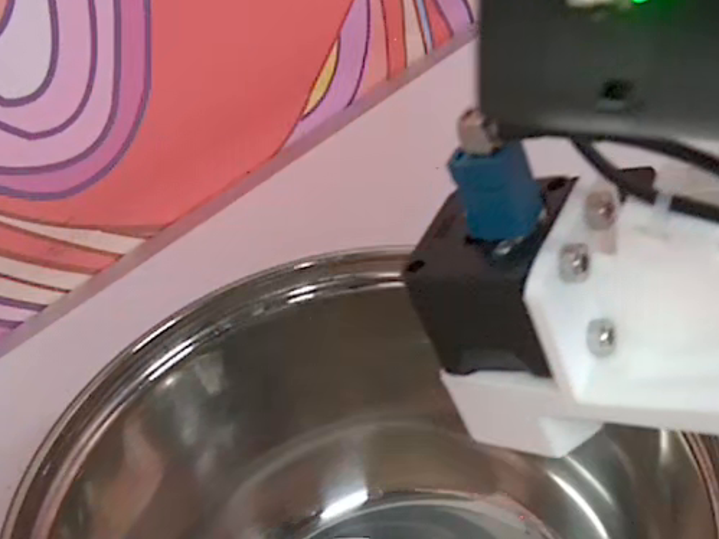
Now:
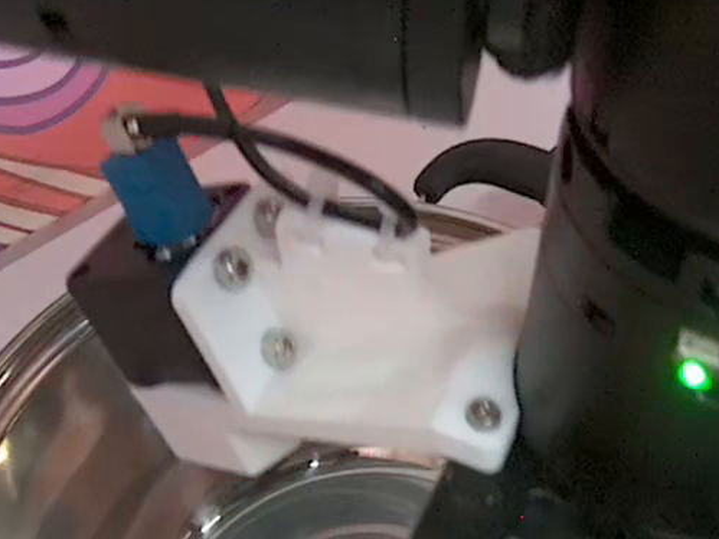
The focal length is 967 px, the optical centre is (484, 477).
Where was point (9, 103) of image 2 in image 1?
[43, 170]
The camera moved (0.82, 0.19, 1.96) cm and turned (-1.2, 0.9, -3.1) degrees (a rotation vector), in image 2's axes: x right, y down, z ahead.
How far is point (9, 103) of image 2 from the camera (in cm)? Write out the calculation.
Match in image 1: (43, 170)
Lens distortion: small, but non-square pixels can throw off triangulation
Depth by eye ≈ 55.1 cm
